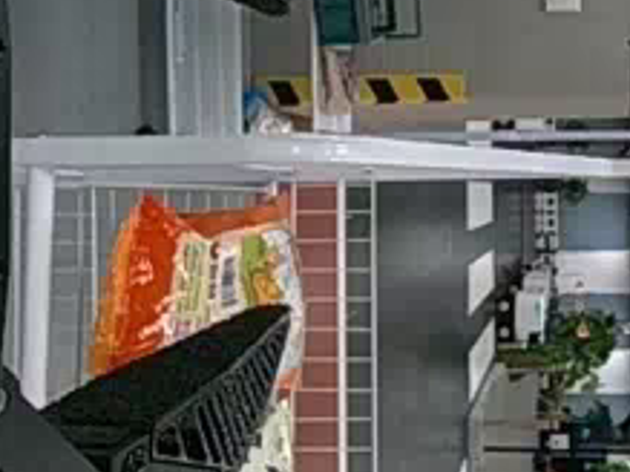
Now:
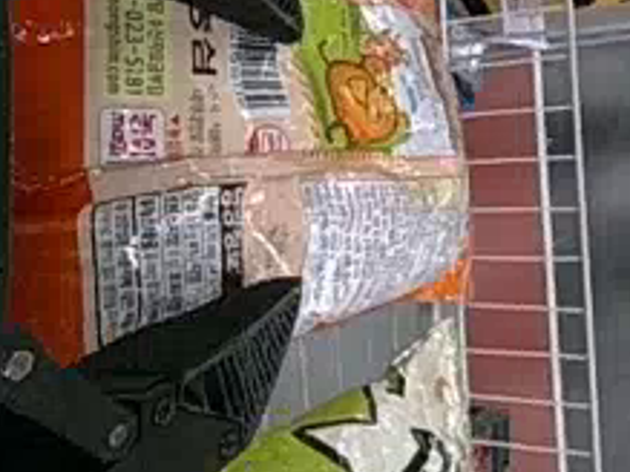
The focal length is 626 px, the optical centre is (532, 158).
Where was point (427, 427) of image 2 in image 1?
[275, 467]
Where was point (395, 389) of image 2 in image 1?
[256, 444]
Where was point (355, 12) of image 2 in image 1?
[259, 241]
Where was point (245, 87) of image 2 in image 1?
[222, 299]
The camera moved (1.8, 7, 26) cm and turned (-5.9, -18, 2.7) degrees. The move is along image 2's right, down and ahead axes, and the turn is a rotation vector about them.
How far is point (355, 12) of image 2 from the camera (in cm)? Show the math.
Same point in image 1: (259, 241)
Lens distortion: small
Corrected for the turn = (259, 241) rotated by (5.9, 18, -2.7) degrees = (475, 179)
Parallax in y = 179 - 12 = 167 px
Pixels from centre = 179 - 158 = 21 px
Depth = (focal length * move down - pixels from centre * move ahead) / parallax = (626 * 7 - 21 * 26) / 167 = (4382 - 546) / 167 = 3836 / 167 = 23.0 cm
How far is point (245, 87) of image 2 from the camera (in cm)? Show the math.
Same point in image 1: (222, 299)
Lens distortion: small
Corrected for the turn = (222, 299) rotated by (5.9, 18, -2.7) degrees = (448, 231)
Parallax in x = 448 - 245 = 203 px
Pixels from centre = 448 - 532 = -84 px
Depth = (focal length * move right - pixels from centre * move ahead) / parallax = (626 * 1.8 - (-84) * 26) / 203 = (1126.8 - (-2184)) / 203 = 3310.8 / 203 = 16.3 cm
